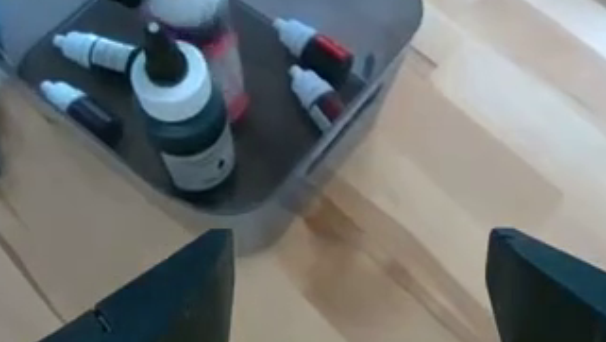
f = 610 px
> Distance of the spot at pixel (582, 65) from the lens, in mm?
349 millimetres or so.
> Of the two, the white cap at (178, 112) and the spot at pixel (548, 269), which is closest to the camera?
the spot at pixel (548, 269)
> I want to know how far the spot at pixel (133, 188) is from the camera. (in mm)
That's 314 millimetres.
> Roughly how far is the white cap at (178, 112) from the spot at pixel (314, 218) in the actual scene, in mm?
That's roughly 107 millimetres.
